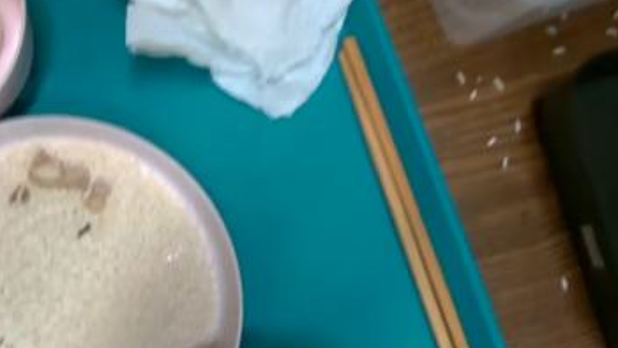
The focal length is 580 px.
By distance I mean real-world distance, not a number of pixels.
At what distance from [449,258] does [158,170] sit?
158 mm

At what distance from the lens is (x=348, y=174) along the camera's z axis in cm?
31.2

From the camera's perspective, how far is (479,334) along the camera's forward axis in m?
0.303

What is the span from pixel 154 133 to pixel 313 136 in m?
0.084

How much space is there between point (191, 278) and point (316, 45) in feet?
0.446

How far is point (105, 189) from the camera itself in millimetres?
283

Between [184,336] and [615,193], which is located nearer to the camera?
[184,336]

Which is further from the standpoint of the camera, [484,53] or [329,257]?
[484,53]

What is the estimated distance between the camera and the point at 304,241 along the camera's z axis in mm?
305

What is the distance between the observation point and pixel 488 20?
282 millimetres

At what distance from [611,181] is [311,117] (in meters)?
0.173

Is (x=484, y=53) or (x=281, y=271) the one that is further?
(x=484, y=53)

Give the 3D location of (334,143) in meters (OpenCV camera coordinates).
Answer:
(0.013, -0.016, 0.312)

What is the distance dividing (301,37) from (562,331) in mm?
214

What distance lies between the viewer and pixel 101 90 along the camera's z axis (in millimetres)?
297

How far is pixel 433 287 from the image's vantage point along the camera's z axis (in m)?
0.309

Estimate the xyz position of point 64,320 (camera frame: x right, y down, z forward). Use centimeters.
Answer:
(-12.2, 7.3, 27.5)

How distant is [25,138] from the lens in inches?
10.74

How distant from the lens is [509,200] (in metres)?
0.326

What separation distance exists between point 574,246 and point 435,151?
9.5cm

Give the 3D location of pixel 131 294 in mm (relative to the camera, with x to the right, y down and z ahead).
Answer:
(-90, 61, 282)
